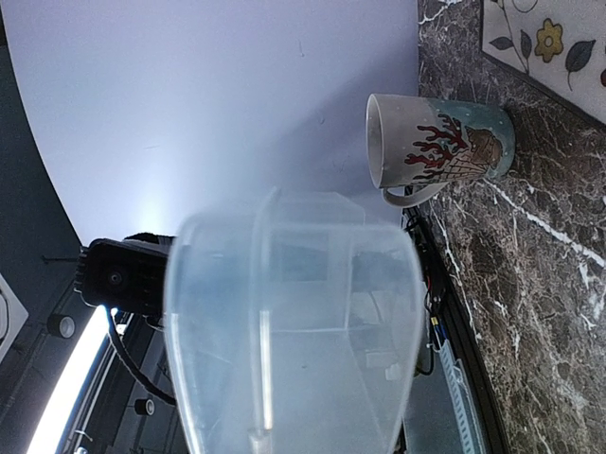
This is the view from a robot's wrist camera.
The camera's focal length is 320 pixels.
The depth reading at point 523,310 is 25.3 centimetres.
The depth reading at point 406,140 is 25.6 centimetres.
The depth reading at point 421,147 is 25.7 centimetres.
